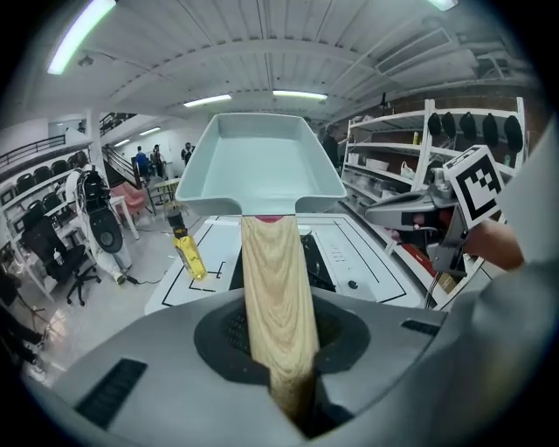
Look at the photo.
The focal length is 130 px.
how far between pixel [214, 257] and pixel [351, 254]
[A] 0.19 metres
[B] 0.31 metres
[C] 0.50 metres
C
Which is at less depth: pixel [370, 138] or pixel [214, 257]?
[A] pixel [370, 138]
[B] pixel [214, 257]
B
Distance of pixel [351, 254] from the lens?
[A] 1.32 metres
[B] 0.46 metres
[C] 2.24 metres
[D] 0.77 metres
B
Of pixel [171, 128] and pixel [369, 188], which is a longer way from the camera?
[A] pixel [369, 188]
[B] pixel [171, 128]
B
